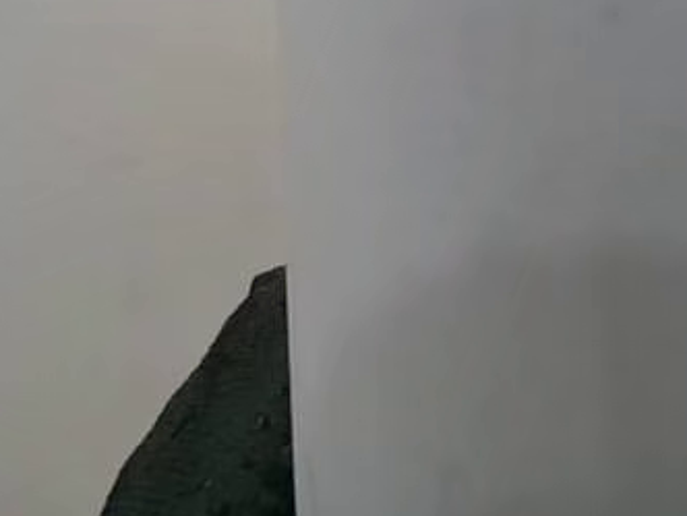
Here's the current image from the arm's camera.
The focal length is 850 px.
The picture puts point (292, 398) at a depth of 2.5 inches.
The depth offset of point (85, 75) relative to point (137, 500) is 19.3 inches.
The camera sees point (261, 291) at a depth of 3.1 inches.
The picture puts point (263, 485) at a depth of 2.4 inches.
The picture puts point (216, 363) at a depth of 2.9 inches.
Along the camera's viewing axis, point (141, 195) is 23.5 inches out.
Point (141, 195) and point (263, 485) are 21.9 inches apart.
The distance separating point (261, 291) and point (216, 363) is roughly 0.4 inches.
